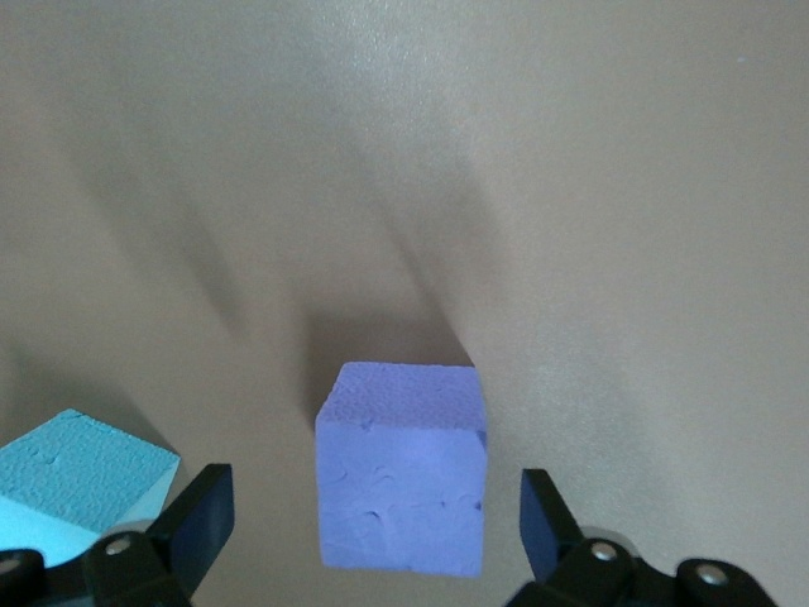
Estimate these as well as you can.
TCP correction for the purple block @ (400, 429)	Right 0.01 m, up 0.02 m.
